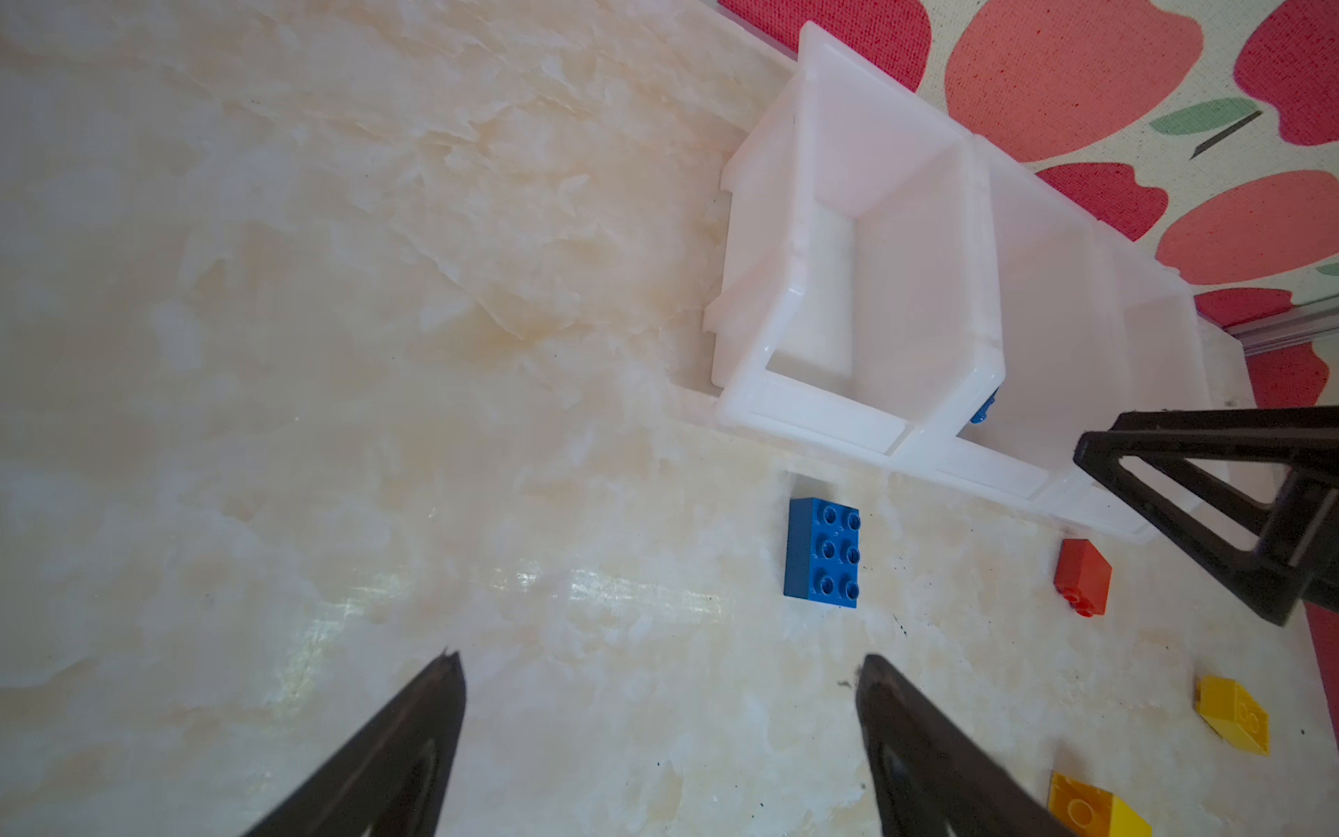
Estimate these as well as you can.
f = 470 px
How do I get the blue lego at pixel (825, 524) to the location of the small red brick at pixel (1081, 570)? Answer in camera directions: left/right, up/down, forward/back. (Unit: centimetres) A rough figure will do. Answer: right 21 centimetres; down 5 centimetres; forward 9 centimetres
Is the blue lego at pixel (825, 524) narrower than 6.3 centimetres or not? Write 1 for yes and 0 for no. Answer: 1
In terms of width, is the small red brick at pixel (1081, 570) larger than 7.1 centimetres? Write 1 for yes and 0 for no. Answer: 0
